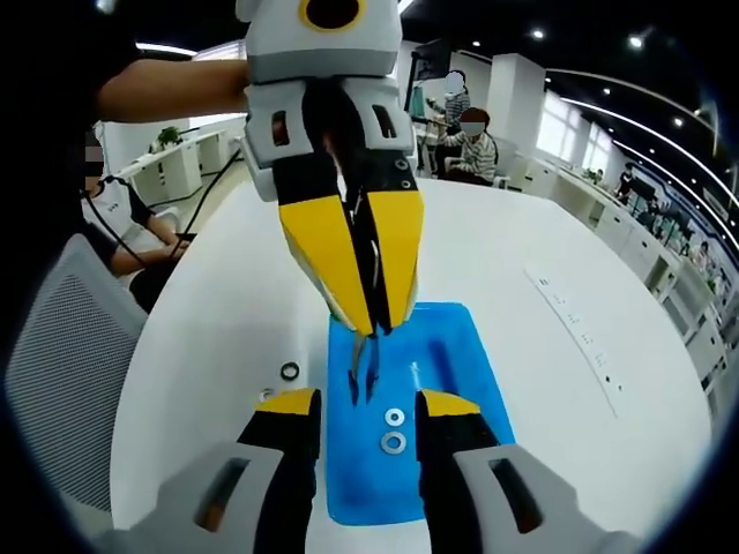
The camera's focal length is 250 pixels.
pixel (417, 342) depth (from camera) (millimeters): 234
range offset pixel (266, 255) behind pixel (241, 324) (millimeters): 98
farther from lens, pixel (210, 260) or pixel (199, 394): pixel (210, 260)
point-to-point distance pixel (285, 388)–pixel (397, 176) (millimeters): 191
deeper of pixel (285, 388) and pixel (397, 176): pixel (285, 388)
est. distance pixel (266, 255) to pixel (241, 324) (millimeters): 131
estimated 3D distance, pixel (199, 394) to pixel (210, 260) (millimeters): 222
